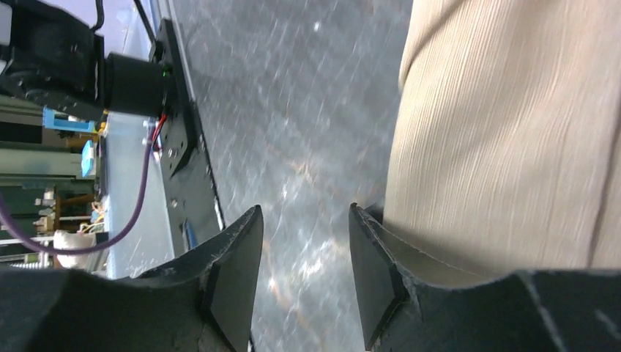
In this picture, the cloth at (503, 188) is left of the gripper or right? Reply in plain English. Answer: Relative to the end effector, the cloth at (503, 188) falls on the right.
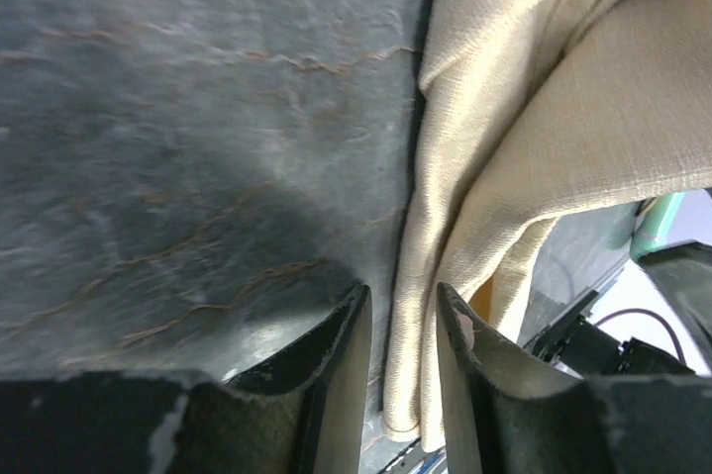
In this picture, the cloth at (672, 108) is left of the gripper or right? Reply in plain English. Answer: Relative to the end effector, the cloth at (672, 108) falls on the right.
